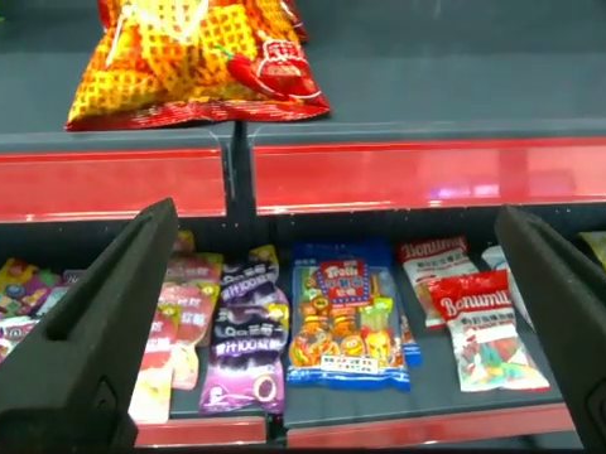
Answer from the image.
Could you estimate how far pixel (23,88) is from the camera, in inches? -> Approximately 10.2 inches.
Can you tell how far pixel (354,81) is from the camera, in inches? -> Approximately 10.5 inches.
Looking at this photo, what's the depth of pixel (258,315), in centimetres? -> Approximately 53.6 centimetres.
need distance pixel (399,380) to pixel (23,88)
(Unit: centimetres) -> Approximately 43.6 centimetres.
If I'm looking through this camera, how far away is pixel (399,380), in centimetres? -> Approximately 46.7 centimetres.
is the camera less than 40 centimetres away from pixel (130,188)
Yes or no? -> Yes.
